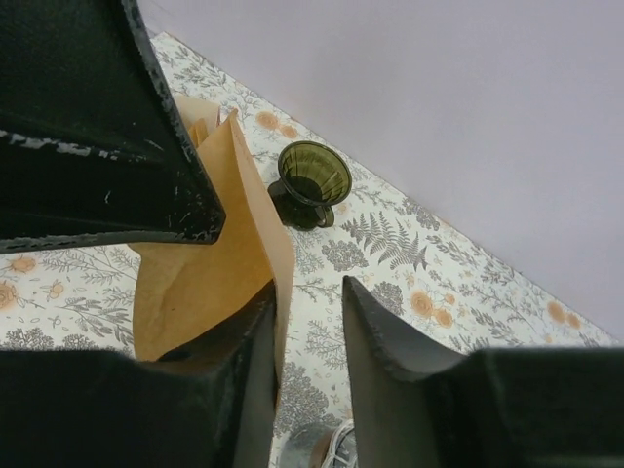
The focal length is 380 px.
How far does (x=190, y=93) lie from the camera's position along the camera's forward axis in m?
0.606

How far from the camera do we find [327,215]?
0.501 metres

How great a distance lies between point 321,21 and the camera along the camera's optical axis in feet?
1.728

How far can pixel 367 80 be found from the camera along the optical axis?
0.560 m

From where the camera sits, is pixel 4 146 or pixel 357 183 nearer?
pixel 4 146

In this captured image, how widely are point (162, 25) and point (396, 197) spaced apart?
1.632 ft

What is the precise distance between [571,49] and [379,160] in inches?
11.79

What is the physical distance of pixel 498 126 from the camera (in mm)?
526

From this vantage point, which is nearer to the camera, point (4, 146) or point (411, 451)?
point (411, 451)

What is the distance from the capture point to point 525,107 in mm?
494

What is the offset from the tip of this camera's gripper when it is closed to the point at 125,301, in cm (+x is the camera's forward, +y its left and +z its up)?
(27.8, 21.3, -5.2)

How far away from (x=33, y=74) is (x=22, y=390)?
72 mm

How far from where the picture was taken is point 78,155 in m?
0.087

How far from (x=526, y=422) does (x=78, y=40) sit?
100 millimetres

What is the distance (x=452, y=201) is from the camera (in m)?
0.648

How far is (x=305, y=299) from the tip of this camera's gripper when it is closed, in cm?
36.8

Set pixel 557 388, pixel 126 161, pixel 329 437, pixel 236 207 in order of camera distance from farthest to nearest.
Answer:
pixel 329 437 > pixel 236 207 > pixel 126 161 > pixel 557 388

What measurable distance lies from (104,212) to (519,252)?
700 millimetres

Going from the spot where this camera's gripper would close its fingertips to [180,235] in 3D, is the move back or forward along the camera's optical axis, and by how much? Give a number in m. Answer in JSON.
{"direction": "back", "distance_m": 0.029}

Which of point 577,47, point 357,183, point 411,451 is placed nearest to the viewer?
point 411,451

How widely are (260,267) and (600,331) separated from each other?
0.799 metres

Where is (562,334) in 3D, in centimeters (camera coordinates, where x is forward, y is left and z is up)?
(66.0, -43.0, -16.9)

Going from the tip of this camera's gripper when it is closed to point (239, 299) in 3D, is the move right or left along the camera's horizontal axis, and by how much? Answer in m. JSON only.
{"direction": "left", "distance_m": 0.027}

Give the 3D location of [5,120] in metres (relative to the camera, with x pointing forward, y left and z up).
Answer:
(0.075, 0.061, 0.023)

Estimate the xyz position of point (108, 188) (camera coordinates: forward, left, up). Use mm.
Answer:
(97, 53, 13)

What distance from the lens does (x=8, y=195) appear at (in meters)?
0.082

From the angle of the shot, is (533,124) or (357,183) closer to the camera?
(533,124)
